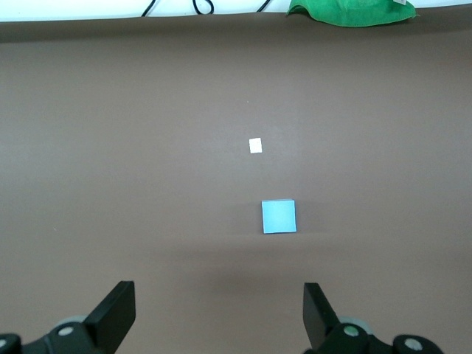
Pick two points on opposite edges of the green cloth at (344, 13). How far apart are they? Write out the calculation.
Real size ≈ 24.4 cm
Endpoints: (287, 13), (417, 13)
Size in the image = 417 − 287 = 130 px
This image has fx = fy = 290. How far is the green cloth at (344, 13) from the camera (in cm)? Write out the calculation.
Depth = focal length × real size / size in the image = 290 × 24.4 / 130 = 54.4 cm
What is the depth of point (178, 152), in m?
0.59
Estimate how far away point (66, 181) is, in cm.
61.4
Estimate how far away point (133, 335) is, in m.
0.61
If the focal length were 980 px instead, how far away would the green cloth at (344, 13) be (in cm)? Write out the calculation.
Depth = focal length × real size / size in the image = 980 × 24.4 / 130 = 183.9 cm
